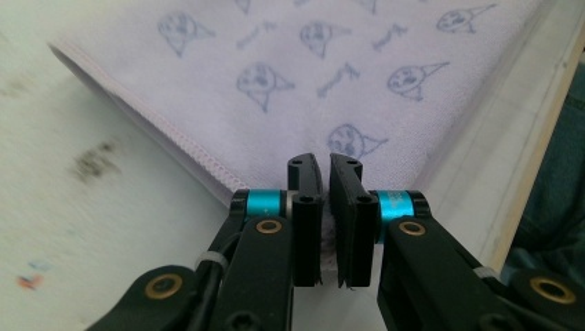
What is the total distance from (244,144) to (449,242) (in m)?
0.10

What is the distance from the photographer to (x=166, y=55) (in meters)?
0.17

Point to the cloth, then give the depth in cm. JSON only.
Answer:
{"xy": [331, 76], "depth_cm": 17.4}

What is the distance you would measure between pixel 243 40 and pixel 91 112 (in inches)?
3.65

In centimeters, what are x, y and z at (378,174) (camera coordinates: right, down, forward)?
(3.8, 0.4, 13.4)

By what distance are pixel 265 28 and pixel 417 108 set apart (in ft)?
0.34

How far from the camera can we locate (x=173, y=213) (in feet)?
0.43

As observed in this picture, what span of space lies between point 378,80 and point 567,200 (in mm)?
256

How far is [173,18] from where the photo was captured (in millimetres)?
180

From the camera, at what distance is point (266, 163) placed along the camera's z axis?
0.445ft

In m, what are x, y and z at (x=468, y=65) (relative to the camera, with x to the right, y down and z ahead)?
(0.107, -0.061, 0.181)

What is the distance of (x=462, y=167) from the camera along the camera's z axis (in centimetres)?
15.0

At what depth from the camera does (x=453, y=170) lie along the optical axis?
148 millimetres

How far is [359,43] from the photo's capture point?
0.614ft

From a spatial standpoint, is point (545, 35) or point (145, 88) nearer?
point (145, 88)

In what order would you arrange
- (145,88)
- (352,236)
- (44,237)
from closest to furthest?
(352,236) → (44,237) → (145,88)

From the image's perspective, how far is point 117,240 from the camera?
12.4cm

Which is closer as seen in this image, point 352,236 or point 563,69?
point 352,236
